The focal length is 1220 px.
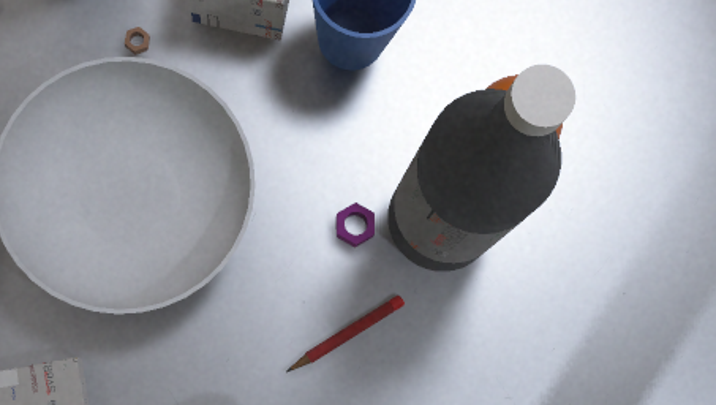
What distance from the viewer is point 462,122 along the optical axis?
2.121ft

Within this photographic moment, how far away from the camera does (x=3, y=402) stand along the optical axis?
2.556 feet

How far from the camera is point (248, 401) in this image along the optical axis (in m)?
0.820

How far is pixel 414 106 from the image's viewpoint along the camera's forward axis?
87.2cm

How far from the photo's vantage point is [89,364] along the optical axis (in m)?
0.816

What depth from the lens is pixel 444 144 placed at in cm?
65.6

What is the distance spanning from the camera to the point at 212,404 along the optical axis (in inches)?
32.19

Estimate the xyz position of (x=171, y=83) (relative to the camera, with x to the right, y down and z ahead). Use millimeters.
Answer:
(-126, -81, 823)

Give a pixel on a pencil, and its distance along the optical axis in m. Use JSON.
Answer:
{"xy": [350, 333], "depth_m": 0.828}

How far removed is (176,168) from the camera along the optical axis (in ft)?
2.767

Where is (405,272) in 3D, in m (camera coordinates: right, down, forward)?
(0.033, 0.049, 0.848)
